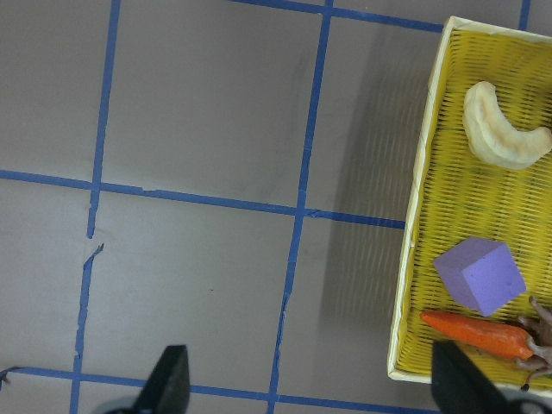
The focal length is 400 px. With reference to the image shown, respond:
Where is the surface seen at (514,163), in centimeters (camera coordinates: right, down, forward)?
(26.5, -5.0, 44.6)

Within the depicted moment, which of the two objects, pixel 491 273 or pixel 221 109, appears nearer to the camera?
pixel 491 273

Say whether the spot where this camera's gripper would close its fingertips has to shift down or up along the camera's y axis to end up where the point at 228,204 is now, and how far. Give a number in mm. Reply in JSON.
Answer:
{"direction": "up", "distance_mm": 62}

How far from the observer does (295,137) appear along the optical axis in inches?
18.83

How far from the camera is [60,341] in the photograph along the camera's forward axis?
0.492 m

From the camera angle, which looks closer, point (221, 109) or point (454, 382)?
point (454, 382)

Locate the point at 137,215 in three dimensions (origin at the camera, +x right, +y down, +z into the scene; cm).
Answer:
(-16.8, 0.8, 48.1)

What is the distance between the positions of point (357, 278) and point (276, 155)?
0.181 meters

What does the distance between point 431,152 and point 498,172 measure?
88 millimetres

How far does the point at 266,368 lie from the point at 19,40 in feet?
1.603

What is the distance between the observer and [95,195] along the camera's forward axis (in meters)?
0.477

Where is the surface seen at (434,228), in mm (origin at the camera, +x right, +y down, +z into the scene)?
(190, 24, 486)

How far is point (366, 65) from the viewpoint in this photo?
473mm

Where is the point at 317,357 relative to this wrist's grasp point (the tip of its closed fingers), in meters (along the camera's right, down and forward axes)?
(0.039, 0.130, 0.344)

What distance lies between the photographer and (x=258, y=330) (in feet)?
1.635

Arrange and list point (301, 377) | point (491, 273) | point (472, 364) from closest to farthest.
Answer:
point (472, 364) < point (491, 273) < point (301, 377)

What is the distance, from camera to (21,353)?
1.616 feet

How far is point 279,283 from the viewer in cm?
49.4

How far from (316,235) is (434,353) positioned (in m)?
0.348

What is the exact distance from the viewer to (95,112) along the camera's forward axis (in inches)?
18.44

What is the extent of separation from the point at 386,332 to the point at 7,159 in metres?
0.507

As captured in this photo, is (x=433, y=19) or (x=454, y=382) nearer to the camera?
(x=454, y=382)

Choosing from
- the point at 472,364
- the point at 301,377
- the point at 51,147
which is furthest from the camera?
the point at 301,377

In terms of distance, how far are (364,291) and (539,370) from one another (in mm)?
215

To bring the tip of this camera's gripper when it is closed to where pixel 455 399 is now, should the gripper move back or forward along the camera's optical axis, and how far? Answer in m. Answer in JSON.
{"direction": "back", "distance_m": 0.034}

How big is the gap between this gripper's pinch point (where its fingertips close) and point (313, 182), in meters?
0.337

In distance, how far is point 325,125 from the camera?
478mm
